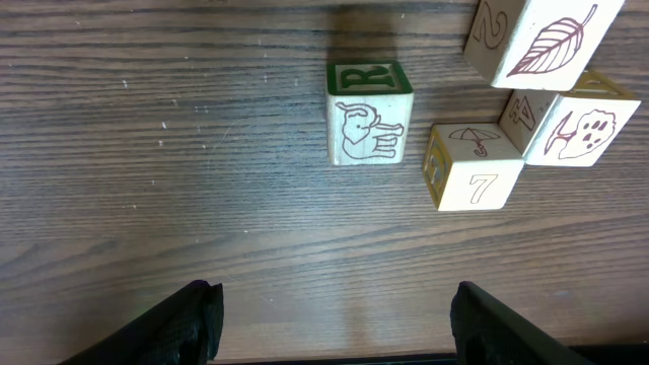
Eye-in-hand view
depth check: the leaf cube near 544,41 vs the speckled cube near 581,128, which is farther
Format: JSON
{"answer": "speckled cube"}

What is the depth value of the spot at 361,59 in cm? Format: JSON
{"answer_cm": 13}

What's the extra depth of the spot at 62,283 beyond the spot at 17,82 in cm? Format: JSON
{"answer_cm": 10}

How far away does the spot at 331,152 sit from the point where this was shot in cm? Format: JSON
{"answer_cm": 13}

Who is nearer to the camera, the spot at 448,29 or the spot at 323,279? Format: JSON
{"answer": "spot at 448,29"}

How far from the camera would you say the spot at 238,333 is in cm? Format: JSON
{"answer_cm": 29}

